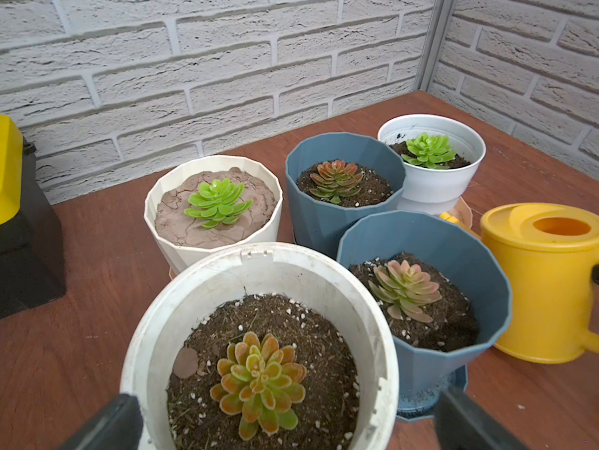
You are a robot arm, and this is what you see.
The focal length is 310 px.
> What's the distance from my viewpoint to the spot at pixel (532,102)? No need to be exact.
25 inches.
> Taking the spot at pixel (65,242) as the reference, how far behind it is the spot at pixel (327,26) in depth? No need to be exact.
7 inches.
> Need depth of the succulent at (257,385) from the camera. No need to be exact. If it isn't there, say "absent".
8 inches.
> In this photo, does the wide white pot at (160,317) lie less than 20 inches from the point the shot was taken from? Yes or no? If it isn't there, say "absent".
Yes.
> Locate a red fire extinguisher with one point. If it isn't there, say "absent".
absent
